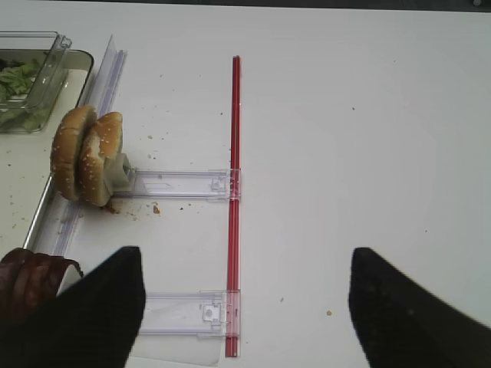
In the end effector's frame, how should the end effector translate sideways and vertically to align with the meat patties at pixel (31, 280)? 0.153 meters left, 0.096 meters down
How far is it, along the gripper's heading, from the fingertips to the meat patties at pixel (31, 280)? 0.123 meters
